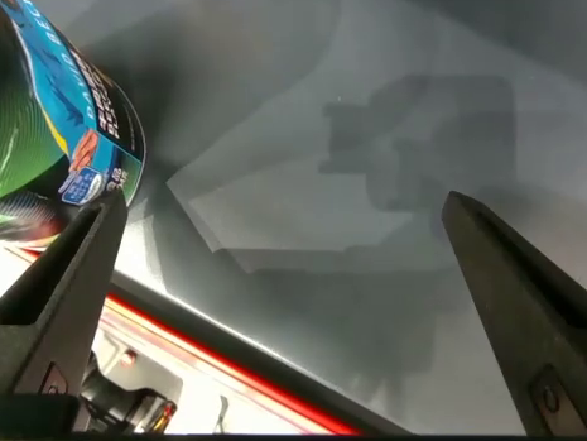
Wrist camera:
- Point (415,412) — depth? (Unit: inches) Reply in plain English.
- The camera is 5.3 inches from point (415,412).
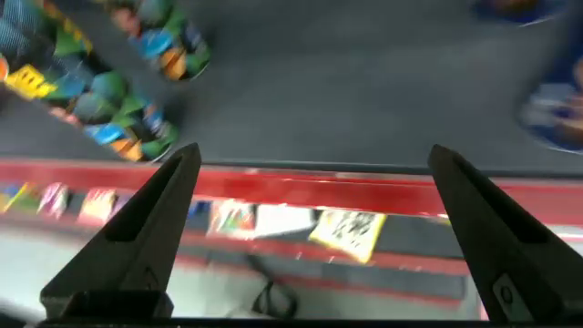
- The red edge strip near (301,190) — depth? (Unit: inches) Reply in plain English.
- The camera is 10.2 inches from the red edge strip near (301,190).
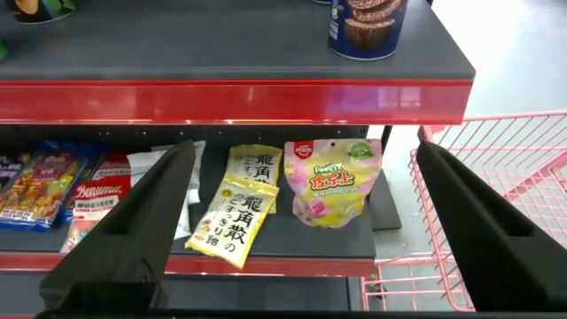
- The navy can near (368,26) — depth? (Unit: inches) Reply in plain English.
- The camera is 9.3 inches from the navy can near (368,26).
